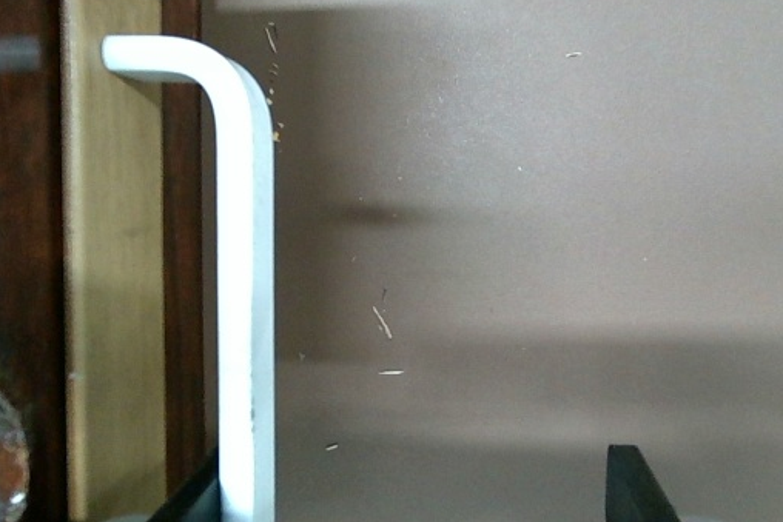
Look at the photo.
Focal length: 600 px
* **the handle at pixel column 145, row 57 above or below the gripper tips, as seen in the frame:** above
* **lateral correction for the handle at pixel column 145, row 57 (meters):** left: 0.061
